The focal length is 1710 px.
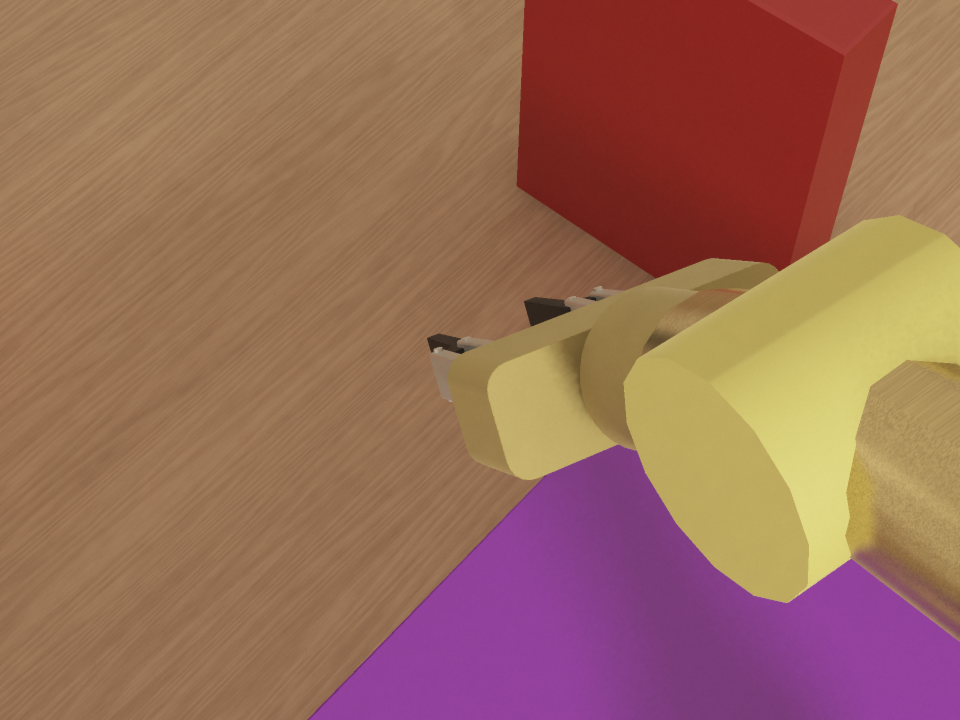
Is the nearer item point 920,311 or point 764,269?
point 920,311

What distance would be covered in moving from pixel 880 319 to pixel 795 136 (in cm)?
127.5

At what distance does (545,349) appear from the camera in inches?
27.30

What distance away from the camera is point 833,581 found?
120.9 cm

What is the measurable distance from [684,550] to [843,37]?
68.4 centimetres

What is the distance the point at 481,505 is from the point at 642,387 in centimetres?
139.5

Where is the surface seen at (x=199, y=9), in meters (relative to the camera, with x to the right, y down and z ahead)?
(-0.400, -0.499, 2.430)

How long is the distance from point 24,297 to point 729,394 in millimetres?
1724

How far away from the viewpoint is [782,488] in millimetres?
544

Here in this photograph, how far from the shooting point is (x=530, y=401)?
693 millimetres

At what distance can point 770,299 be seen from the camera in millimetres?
580

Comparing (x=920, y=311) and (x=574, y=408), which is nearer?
(x=920, y=311)

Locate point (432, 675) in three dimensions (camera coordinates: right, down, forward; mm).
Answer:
(-32, 216, 1165)

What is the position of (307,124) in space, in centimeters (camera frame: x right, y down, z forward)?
(-23.4, -31.9, 230.9)

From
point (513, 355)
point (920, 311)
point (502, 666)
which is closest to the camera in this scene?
point (920, 311)

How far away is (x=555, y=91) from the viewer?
6.719 ft

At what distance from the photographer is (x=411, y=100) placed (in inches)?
91.97

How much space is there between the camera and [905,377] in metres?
0.555

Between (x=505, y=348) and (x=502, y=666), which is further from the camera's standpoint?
(x=502, y=666)

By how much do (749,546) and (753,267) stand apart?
180 millimetres

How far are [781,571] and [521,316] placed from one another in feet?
5.131

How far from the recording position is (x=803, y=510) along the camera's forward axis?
54.4 centimetres

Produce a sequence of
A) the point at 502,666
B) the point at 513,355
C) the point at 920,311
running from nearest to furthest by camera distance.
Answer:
the point at 920,311
the point at 513,355
the point at 502,666
